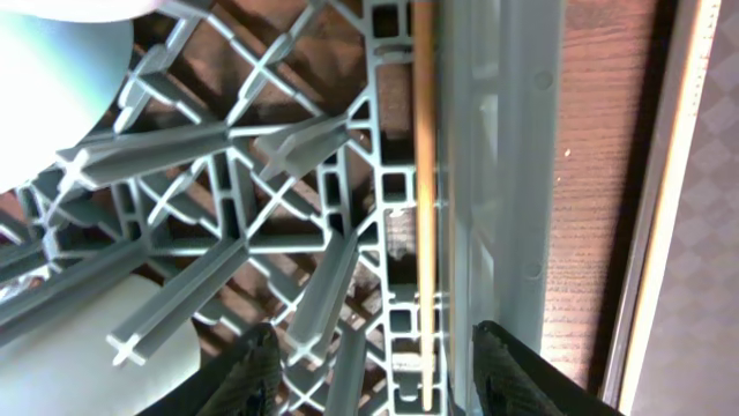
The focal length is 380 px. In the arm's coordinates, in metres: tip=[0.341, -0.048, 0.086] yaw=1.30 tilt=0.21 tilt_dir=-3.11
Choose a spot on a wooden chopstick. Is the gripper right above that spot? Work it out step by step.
Wooden chopstick: at (426, 198)
Going straight down, the gripper lands at: (380, 238)
Gap right in the image ~ 0.020 m
Gap up in the image ~ 0.021 m
Image right, in the arm's axes = (cos(yaw), sin(yaw)) = (cos(1.30), sin(1.30)) = (0.267, 0.964)
Image up, in the arm's axes = (-sin(yaw), cos(yaw)) = (-0.964, 0.267)
Move = gap right * image right + gap up * image up = 0.020 * (0.267, 0.964) + 0.021 * (-0.964, 0.267) = (-0.015, 0.025) m
New position = tip + move = (0.341, -0.048) + (-0.015, 0.025) = (0.326, -0.023) m
Length of the move = sqrt((-0.015)**2 + 0.025**2) = 0.029 m
Lined up (within 0.02 m)? 0.029 >= 0.02, so no
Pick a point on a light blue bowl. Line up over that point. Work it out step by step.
Light blue bowl: at (47, 58)
Going straight down, the gripper lands at: (380, 238)
Gap right in the image ~ -0.088 m
Gap up in the image ~ 0.070 m
Image right, in the arm's axes = (cos(yaw), sin(yaw)) = (cos(1.30), sin(1.30)) = (0.267, 0.964)
Image up, in the arm's axes = (-sin(yaw), cos(yaw)) = (-0.964, 0.267)
Move = gap right * image right + gap up * image up = -0.088 * (0.267, 0.964) + 0.070 * (-0.964, 0.267) = (-0.091, -0.066) m
New position = tip + move = (0.341, -0.048) + (-0.091, -0.066) = (0.250, -0.114) m
Length of the move = sqrt((-0.091)**2 + (-0.066)**2) = 0.112 m
Lined up before the move (within 0.02 m)? 0.112 >= 0.02, so no
